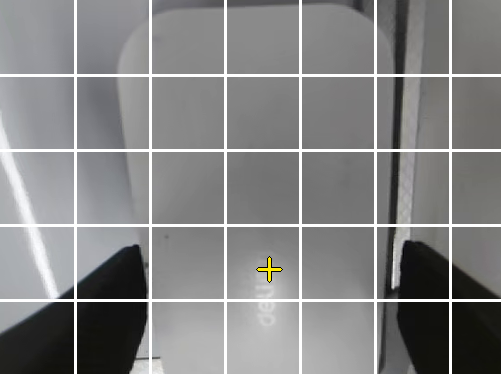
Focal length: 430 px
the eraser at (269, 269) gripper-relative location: left by 0.1 centimeters, up by 0.5 centimeters and back by 0.6 centimeters
